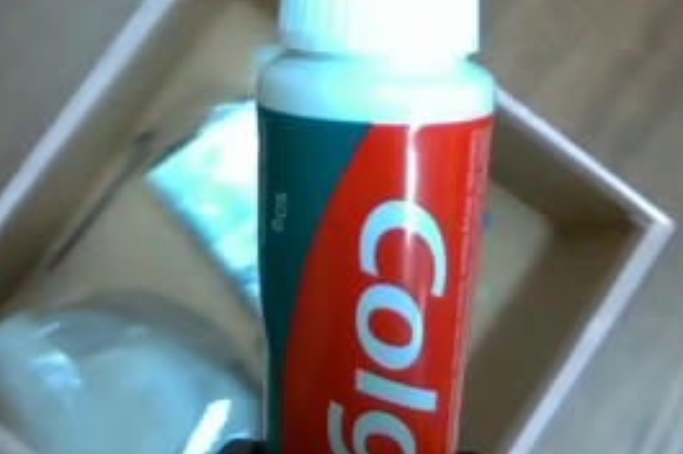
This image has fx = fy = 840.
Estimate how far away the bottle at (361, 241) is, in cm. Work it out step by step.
True size ≈ 1.9 cm
Edges: (261, 241), (480, 241)
Size in the image = 480 - 261 = 219 px
Distance from the camera = focal length · true size / size in the image = 840 · 1.9 / 219 = 7.3 cm
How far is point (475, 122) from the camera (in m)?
0.07
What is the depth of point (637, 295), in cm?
39.2
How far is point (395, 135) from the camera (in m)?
0.07
